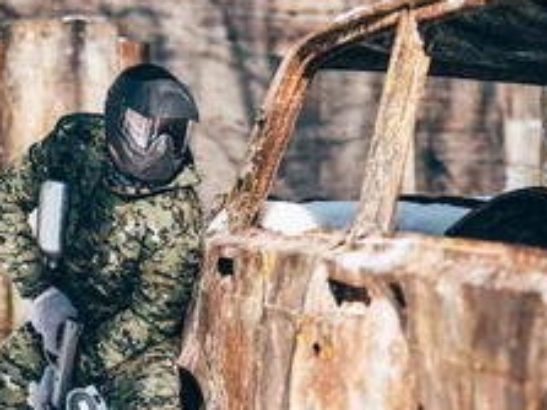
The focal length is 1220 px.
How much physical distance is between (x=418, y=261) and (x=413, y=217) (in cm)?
125

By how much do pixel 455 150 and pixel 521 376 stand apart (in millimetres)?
9580

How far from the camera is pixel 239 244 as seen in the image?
328 cm

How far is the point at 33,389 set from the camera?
13.6ft

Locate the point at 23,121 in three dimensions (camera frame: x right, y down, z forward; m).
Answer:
(-1.42, -0.47, 7.23)

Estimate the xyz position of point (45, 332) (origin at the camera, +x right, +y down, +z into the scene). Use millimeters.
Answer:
(-722, 410, 3967)

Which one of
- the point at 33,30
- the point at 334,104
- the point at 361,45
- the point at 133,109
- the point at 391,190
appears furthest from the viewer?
the point at 334,104

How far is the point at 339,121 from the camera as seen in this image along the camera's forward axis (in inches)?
433

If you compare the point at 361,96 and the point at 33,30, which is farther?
the point at 361,96

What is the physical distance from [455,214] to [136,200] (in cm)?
104

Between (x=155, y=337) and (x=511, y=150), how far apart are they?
785cm

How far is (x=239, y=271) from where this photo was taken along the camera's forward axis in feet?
10.5

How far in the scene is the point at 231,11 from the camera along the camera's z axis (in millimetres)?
11213

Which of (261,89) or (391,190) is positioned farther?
(261,89)

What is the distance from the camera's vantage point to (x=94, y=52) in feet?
23.6

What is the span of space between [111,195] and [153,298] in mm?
363

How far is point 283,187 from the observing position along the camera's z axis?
36.8 ft

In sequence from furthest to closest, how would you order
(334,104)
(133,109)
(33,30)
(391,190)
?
(334,104)
(33,30)
(133,109)
(391,190)

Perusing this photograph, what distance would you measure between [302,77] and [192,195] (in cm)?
75

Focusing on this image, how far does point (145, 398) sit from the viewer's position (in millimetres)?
3795

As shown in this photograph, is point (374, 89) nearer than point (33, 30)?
No

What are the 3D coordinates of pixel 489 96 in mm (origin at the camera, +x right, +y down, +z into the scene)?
(2032, -1020, 11416)

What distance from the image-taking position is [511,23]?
2.81 metres
